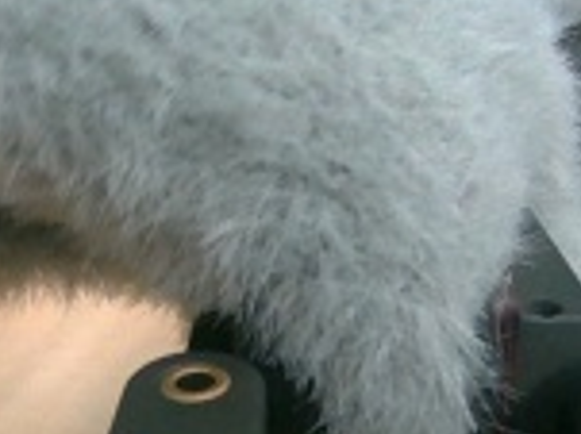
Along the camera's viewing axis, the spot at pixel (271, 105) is 72 millimetres out.
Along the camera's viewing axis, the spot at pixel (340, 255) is 74 millimetres out.
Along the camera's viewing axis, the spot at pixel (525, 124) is 91 millimetres out.
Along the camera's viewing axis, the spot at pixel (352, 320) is 75 millimetres out.
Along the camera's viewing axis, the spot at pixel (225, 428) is 65 millimetres out.
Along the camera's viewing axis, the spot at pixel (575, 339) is 77 millimetres out.
